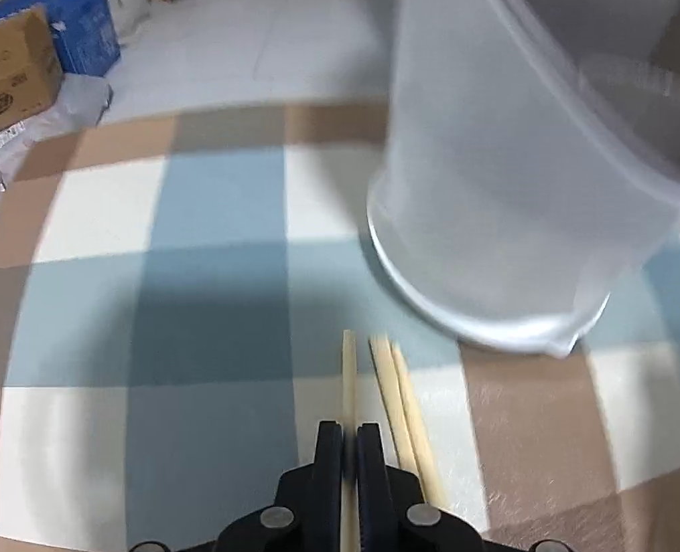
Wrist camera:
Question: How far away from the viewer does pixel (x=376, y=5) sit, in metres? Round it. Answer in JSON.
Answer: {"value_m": 1.32}

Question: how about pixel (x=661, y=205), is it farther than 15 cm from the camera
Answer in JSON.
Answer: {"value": false}

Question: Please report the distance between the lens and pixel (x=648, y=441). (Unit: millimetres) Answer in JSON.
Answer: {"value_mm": 134}

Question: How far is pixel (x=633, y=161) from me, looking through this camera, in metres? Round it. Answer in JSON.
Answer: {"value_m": 0.07}

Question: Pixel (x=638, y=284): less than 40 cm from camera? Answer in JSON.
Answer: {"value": true}

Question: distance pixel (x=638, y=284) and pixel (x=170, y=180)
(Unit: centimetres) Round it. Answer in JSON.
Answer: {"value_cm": 25}

